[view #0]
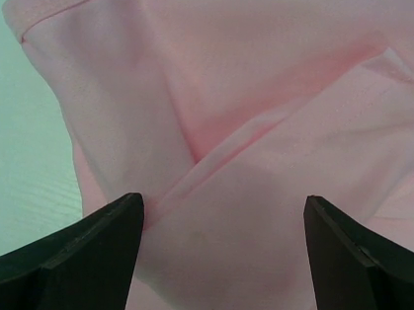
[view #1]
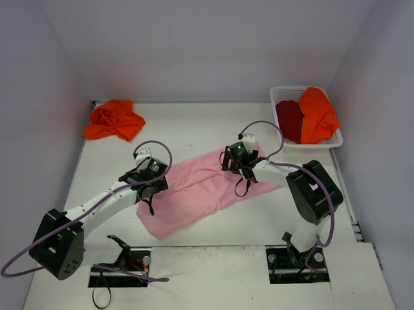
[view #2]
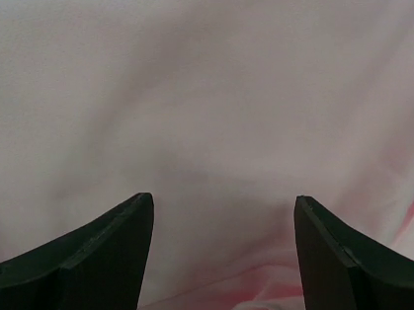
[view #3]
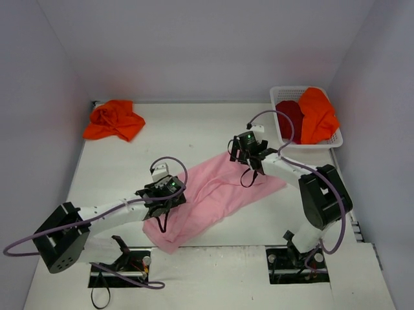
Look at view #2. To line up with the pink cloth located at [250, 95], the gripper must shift right.
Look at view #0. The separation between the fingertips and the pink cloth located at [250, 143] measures 3.4 centimetres.
